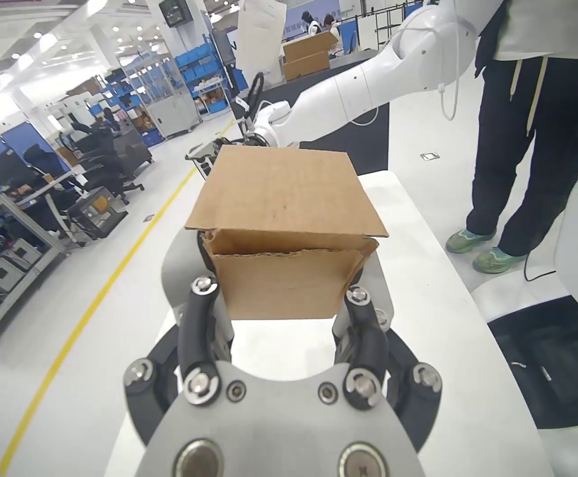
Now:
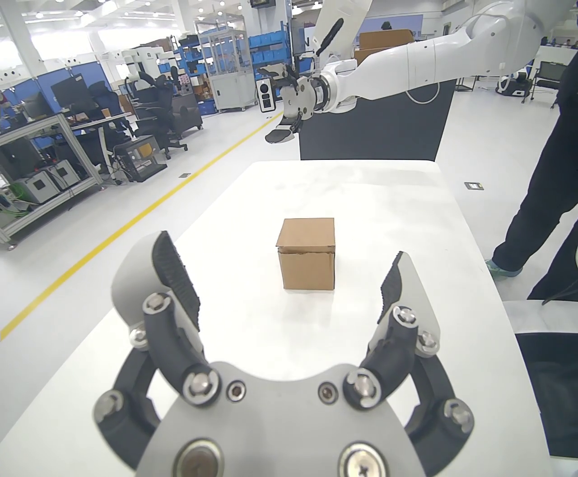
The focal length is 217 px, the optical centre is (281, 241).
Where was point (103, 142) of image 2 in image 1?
[54, 209]
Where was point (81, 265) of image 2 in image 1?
[69, 348]
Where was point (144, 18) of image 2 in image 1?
[64, 62]
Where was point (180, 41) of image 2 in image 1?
[107, 78]
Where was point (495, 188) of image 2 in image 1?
[449, 154]
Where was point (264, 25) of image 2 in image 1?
[187, 42]
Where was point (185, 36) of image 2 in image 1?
[110, 72]
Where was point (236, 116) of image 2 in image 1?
[185, 139]
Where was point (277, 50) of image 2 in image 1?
[207, 63]
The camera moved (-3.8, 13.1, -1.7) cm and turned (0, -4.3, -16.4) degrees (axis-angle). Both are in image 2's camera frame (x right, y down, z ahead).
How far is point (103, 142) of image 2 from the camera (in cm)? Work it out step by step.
Same point in image 1: (54, 209)
Lens distortion: too large to triangulate
Depth ~ 242.3 cm
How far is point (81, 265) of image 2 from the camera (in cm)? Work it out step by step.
Same point in image 1: (69, 348)
Lens distortion: too large to triangulate
Depth ~ 152.4 cm
